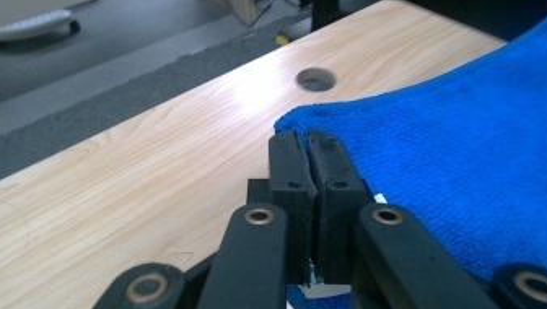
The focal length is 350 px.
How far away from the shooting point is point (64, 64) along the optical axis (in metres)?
1.483

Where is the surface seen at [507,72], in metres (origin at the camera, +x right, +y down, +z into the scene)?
(0.123, -0.043, 0.186)

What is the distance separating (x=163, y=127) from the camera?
15.12 inches

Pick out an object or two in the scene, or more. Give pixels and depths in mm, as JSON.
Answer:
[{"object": "blue cloth", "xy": [490, 147], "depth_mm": 156}]

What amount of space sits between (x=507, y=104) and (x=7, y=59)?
191.1cm

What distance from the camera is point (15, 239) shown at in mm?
298

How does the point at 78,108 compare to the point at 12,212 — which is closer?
the point at 12,212

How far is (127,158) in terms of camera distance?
1.167 ft

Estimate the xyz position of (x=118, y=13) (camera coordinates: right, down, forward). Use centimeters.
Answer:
(-80.2, -72.6, 176.7)

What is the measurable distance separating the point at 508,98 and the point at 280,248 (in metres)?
0.167

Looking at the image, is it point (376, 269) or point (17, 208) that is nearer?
point (376, 269)

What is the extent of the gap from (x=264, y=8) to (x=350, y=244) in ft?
6.055

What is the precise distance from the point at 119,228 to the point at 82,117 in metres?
1.119

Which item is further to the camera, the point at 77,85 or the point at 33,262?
the point at 77,85

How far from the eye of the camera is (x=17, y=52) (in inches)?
61.18

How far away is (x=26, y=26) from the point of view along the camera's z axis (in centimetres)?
151.4

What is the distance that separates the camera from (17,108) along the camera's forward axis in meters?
1.300

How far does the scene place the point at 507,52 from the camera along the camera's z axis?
197 mm
